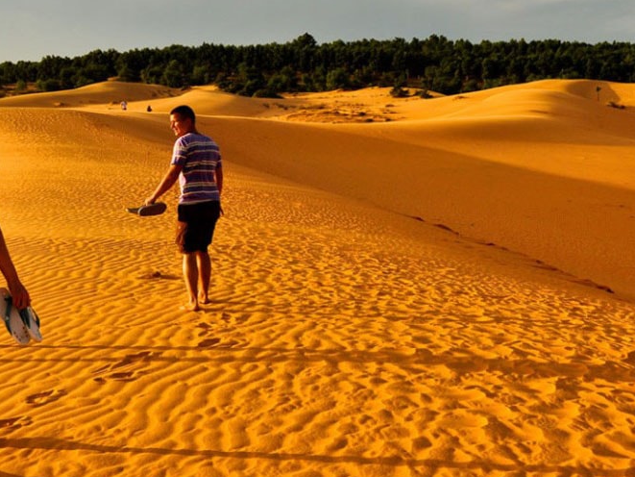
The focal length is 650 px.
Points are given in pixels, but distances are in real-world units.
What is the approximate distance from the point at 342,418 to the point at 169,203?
11.3 m

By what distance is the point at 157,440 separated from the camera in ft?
13.7

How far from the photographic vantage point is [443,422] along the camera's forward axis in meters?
4.27

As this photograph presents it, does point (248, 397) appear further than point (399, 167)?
No

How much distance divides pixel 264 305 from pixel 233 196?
8.50 meters

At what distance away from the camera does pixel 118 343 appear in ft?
19.8

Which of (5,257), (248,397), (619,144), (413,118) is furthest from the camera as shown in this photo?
(413,118)

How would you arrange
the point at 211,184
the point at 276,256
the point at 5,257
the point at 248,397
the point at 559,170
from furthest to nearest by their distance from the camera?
the point at 559,170 > the point at 276,256 > the point at 211,184 > the point at 248,397 > the point at 5,257

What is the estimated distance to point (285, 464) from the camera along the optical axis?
12.6 ft

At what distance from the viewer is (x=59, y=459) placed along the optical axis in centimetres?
393

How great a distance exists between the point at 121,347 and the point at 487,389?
10.6 ft

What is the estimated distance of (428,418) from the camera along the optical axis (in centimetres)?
432

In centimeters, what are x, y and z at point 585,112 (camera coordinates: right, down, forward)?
(1807, -852, 4312)

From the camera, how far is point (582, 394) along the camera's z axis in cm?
471

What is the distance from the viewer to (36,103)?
5638 centimetres

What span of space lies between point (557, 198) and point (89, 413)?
1734 cm

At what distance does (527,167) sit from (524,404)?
69.5 ft

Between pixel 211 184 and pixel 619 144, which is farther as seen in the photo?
pixel 619 144

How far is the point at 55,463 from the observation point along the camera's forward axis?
12.8 feet

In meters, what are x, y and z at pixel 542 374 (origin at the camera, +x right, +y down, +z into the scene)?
(1.78, 1.08, 5.11)

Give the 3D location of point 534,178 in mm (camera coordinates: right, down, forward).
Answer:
(7520, -2080, 22243)

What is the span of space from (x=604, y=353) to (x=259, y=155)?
21406 mm

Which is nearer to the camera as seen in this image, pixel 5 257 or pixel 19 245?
pixel 5 257
